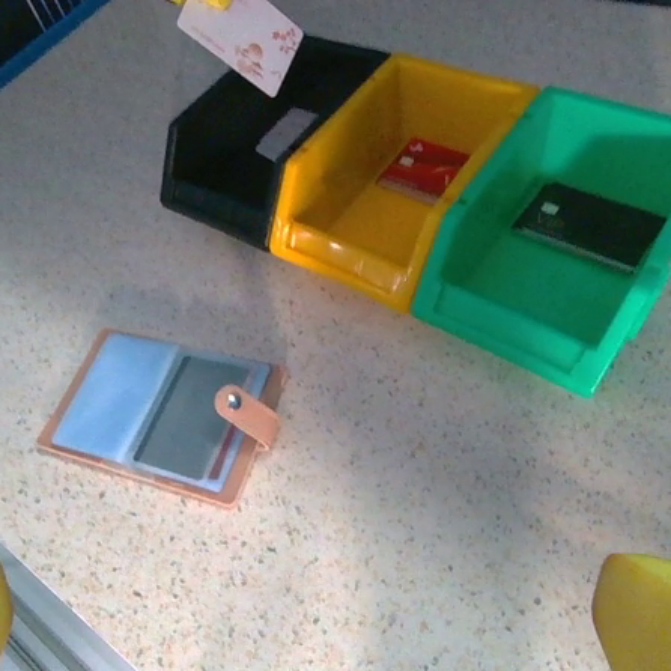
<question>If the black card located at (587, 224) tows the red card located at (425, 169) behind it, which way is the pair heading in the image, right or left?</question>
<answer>right</answer>
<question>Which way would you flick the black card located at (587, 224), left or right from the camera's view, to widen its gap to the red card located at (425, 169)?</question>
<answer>right</answer>
